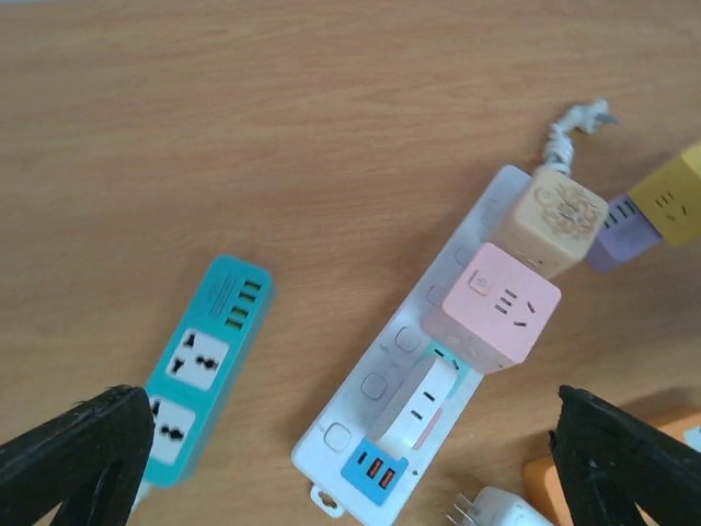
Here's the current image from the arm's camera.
the teal strip at pixel (204, 367) z-depth	296 millimeters.
distance camera to the pink cube at pixel (498, 305)	264 millimeters.
camera-nearest of the spot at (622, 206) and the beige cube at pixel (561, 217)	The beige cube at pixel (561, 217).
the white plug at pixel (425, 397) depth (from camera)	242 millimeters.
deeper object, the spot at (452, 413) vs the spot at (576, 349)	The spot at (576, 349).
the pink cube at pixel (498, 305) to the white plug at pixel (425, 397) straight line	73 millimeters.
range to the spot at (172, 195)	375 millimeters.
